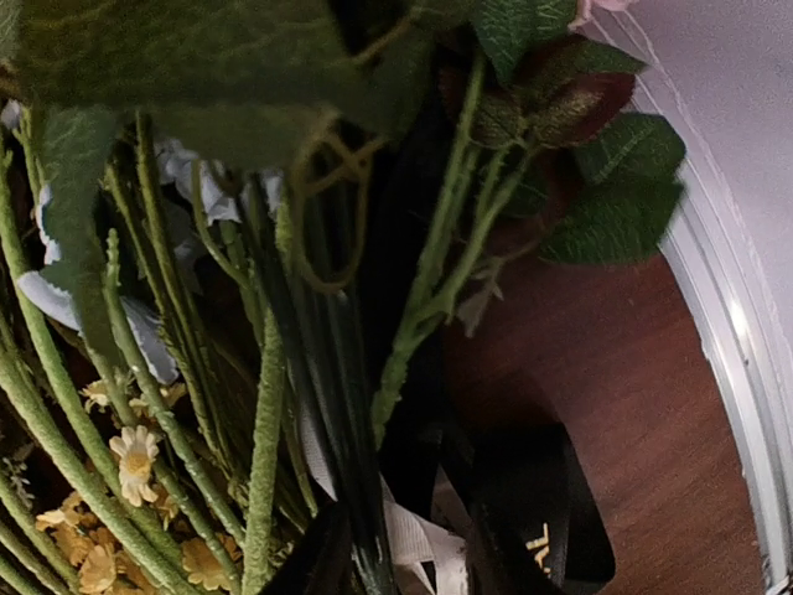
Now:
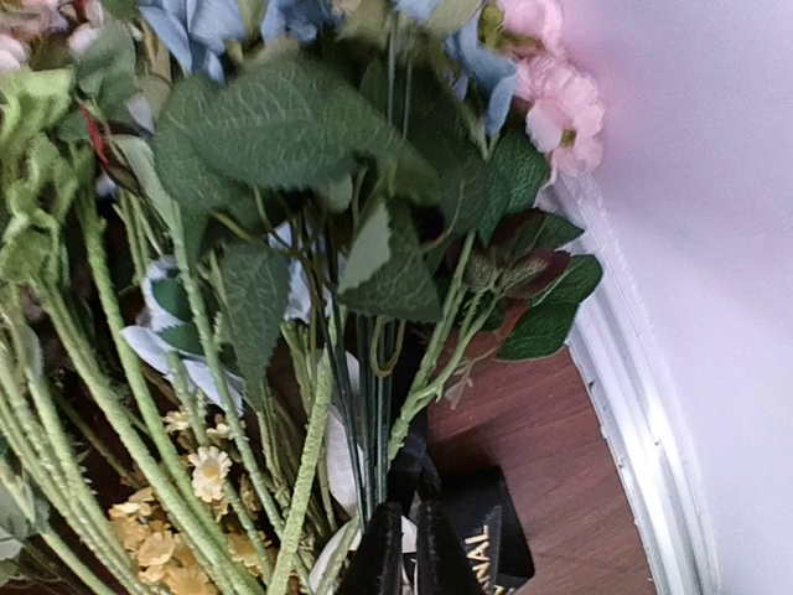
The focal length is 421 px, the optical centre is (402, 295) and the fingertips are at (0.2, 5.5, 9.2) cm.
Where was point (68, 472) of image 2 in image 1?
out of view
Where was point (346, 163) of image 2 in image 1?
out of view
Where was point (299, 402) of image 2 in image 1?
[256, 349]
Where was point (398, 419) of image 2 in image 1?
[390, 357]
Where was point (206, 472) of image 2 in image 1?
[130, 464]
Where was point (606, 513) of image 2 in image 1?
[709, 465]
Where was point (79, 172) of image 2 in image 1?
out of view
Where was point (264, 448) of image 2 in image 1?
[200, 425]
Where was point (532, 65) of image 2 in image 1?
out of view
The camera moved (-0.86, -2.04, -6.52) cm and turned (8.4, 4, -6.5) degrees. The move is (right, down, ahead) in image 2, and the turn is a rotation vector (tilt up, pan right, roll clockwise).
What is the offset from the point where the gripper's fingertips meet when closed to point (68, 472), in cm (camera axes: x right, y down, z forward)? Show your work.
In image 1: out of view, so can't triangulate
Depth by eye ≈ 12.9 cm
Right of the camera ≈ -14.3 cm
Down from the camera ≈ 7.6 cm
From the fingertips = (right, down, depth) - fingertips = (-14.3, 7.6, 12.9) - (0.2, 5.5, 9.2) = (-14.5, 2.1, 3.7) cm
Between the fingers? no
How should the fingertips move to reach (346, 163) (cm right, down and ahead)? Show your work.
In image 1: out of view, so can't triangulate
Depth by eye ≈ 10.2 cm
Right of the camera = (x - centre x) · depth / focal length = (346 - 402) · 10.2 / 421 = -1.4 cm
Down from the camera = (y - centre y) · depth / focal length = (163 - 295) · 10.2 / 421 = -3.2 cm
From the fingertips = (right, down, depth) - fingertips = (-1.4, -3.2, 10.2) - (0.2, 5.5, 9.2) = (-1.6, -8.7, 1.0) cm
Between the fingers? no
